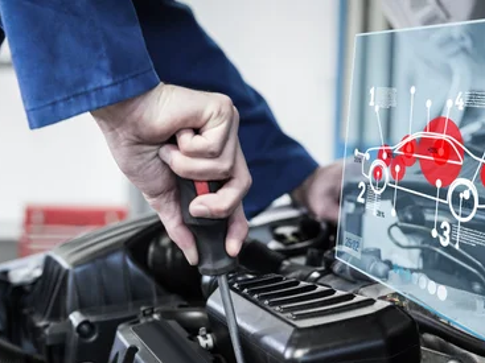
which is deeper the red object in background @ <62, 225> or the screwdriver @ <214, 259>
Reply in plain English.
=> The red object in background.
